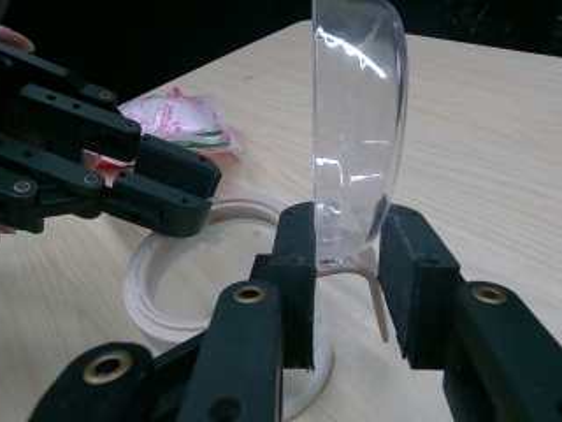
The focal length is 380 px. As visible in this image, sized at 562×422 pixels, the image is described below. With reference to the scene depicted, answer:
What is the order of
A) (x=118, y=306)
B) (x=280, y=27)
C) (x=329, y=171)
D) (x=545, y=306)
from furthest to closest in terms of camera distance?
(x=280, y=27) > (x=118, y=306) > (x=545, y=306) > (x=329, y=171)

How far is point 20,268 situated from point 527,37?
5.973ft

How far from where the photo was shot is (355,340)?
21.9cm

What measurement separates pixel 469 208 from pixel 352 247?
0.707 feet

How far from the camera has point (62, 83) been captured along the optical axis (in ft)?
0.601

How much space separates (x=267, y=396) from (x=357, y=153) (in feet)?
0.197

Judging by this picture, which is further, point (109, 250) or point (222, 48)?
point (222, 48)

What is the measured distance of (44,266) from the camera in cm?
32.6

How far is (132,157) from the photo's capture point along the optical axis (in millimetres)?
191

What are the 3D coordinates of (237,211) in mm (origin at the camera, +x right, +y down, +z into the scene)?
(-20, 0, 187)

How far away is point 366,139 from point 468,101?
0.353m

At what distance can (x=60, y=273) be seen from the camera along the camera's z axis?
0.315 metres

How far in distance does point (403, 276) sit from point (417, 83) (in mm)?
405

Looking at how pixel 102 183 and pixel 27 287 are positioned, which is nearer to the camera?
pixel 102 183

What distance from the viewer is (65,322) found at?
277mm

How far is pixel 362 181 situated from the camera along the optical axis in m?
0.092

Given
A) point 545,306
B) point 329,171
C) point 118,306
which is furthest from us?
point 118,306

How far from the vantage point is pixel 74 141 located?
185 millimetres

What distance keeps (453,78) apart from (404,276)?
0.417 metres

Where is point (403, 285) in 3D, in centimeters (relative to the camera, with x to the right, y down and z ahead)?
(2.7, 1.6, 8.2)

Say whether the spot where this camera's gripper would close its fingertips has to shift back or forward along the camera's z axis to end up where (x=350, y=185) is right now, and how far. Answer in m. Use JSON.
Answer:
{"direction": "back", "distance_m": 0.018}

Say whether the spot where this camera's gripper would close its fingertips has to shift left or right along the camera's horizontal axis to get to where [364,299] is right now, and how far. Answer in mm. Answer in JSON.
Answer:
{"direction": "right", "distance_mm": 34}

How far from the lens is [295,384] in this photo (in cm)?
19.4

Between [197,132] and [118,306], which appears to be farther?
[197,132]

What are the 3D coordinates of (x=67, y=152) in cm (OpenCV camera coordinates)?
(-10.1, -2.8, 19.0)

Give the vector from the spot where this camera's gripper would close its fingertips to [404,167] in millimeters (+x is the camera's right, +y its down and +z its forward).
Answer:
(88, -46, 211)

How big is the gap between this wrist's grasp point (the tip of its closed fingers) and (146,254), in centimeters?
10.1
